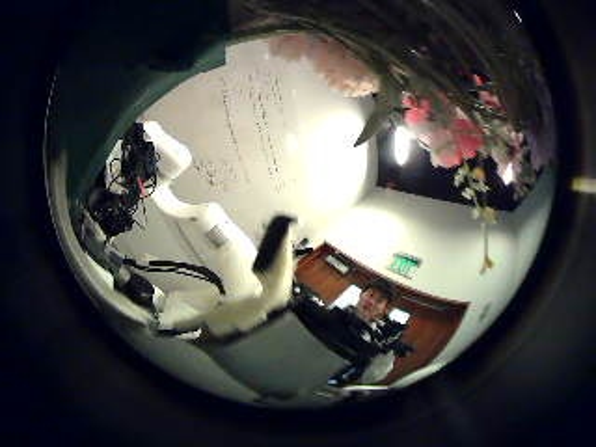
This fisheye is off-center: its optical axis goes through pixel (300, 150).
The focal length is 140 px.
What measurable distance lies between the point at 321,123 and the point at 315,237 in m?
1.334

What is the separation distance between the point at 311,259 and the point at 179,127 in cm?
176.1

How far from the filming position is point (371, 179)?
7.134 ft

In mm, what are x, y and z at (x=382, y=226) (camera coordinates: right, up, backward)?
(1037, -945, -1476)

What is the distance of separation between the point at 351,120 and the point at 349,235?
4.703ft

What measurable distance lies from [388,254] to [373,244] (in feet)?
0.685

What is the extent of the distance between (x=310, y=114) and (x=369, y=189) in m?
1.679

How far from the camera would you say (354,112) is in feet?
5.721

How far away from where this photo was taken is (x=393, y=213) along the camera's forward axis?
1621mm

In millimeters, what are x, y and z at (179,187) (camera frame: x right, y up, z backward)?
(-837, -251, -770)

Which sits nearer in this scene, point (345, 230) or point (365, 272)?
point (365, 272)

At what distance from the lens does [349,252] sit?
1262mm

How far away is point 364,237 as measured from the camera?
4.603ft

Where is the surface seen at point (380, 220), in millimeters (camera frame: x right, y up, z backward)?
(1061, -915, -1575)

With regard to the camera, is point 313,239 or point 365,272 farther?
point 313,239

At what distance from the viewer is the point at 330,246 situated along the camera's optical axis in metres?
1.361

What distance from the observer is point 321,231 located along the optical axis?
159.1cm

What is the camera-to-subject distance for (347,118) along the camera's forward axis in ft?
5.490

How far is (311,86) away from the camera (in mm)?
1332

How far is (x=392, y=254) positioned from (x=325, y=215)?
889 millimetres

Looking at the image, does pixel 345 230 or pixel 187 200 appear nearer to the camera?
pixel 187 200
